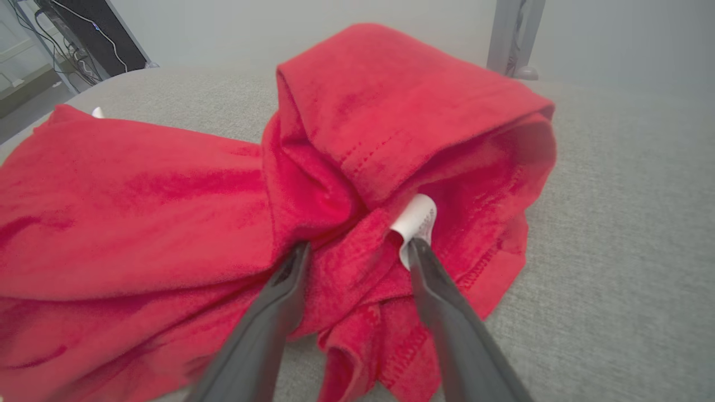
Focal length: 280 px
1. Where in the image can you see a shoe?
I can't tell, because I don't see any shoe.
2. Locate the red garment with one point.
<391, 111>
